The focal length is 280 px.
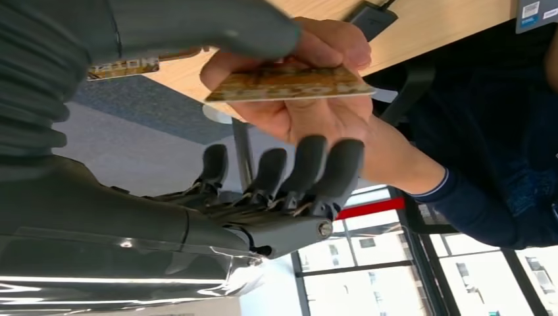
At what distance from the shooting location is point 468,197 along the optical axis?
1.676 ft

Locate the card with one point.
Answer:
[290,81]

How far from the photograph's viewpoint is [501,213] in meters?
0.527
